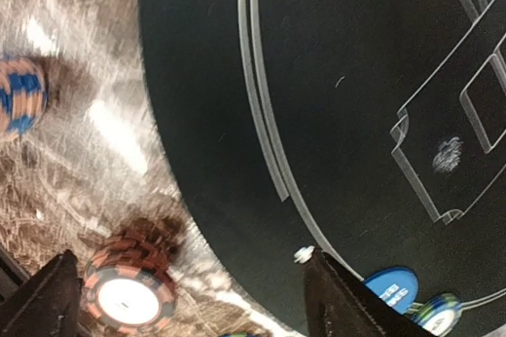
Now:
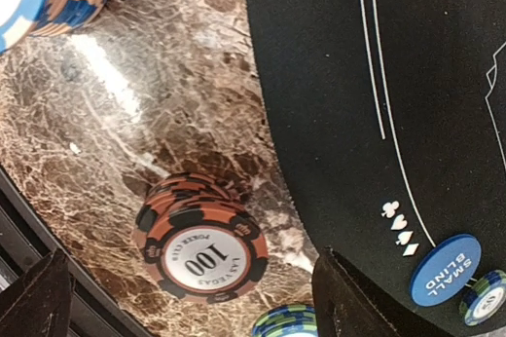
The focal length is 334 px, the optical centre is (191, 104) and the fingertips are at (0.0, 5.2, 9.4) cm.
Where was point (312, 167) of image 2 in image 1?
[224, 223]
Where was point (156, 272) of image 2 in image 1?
[96, 309]
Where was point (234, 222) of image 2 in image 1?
[140, 277]
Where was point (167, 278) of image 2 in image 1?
[105, 314]
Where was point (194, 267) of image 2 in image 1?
[122, 307]
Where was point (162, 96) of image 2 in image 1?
[96, 178]
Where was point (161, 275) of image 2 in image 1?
[99, 312]
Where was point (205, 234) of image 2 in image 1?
[126, 283]
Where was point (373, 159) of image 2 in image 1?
[278, 216]
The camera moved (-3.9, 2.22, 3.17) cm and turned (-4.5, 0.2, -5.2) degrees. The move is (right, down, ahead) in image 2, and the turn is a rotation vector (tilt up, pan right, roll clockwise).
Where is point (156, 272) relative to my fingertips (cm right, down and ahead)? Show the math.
Same point in image 1: (96, 309)
Lens distortion: too large to triangulate
Depth by eye ≈ 9.9 cm
Right of the camera ≈ -1.2 cm
Down from the camera ≈ 5.5 cm
Offset = (right, down, depth) - fingertips = (-1.2, 5.5, 9.9) - (0.0, 5.2, 9.4) = (-1.2, 0.3, 0.5) cm
Is that point where the fingertips would close? yes
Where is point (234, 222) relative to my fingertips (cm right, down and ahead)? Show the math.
Same point in image 1: (140, 277)
Lens distortion: too large to triangulate
Depth by eye ≈ 9.2 cm
Right of the camera ≈ 1.3 cm
Down from the camera ≈ 3.4 cm
Offset = (right, down, depth) - fingertips = (1.3, 3.4, 9.2) - (0.0, 5.2, 9.4) = (1.3, -1.8, -0.2) cm
Is that point where the fingertips would close? maybe
